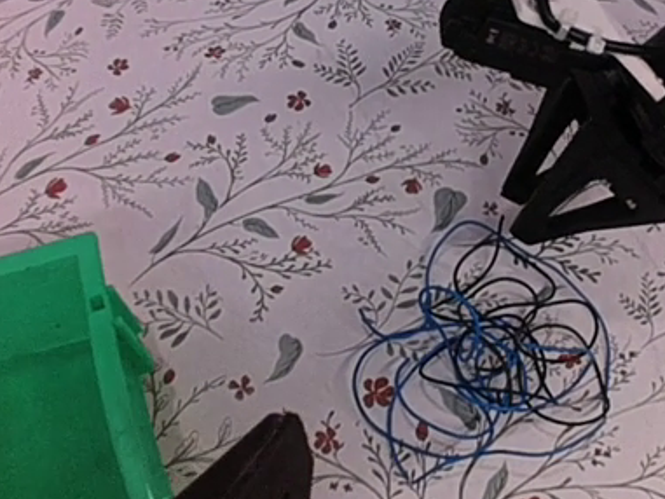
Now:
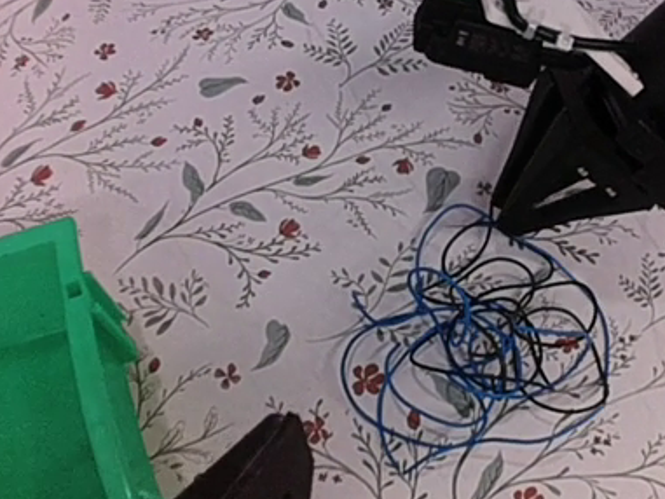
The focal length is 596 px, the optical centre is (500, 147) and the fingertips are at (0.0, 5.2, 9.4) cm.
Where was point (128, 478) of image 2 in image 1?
[150, 486]
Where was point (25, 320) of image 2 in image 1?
[40, 330]
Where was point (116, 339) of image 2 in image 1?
[135, 351]
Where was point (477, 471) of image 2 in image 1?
[483, 482]
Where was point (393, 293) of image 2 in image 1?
[402, 309]
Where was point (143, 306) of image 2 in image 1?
[158, 318]
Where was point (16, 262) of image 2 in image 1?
[38, 275]
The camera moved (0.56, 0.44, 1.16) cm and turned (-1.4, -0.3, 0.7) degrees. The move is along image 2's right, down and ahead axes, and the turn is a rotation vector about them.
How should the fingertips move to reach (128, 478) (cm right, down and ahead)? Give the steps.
Same point in image 1: (150, 486)
Lens distortion: too large to triangulate
Estimated depth ≈ 15.0 cm
Right of the camera ≈ -12.4 cm
Down from the camera ≈ 11.0 cm
From the fingertips = (right, down, depth) − fingertips = (-12.4, 11.0, 15.0) − (0.0, 5.2, 9.4) = (-12.4, 5.8, 5.6) cm
Between the fingers? no
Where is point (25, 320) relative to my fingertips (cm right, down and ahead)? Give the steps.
Same point in image 1: (40, 330)
Lens distortion: too large to triangulate
Estimated depth ≈ 21.3 cm
Right of the camera ≈ -22.7 cm
Down from the camera ≈ 8.3 cm
From the fingertips = (right, down, depth) − fingertips = (-22.7, 8.3, 21.3) − (0.0, 5.2, 9.4) = (-22.7, 3.1, 11.9) cm
Between the fingers? no
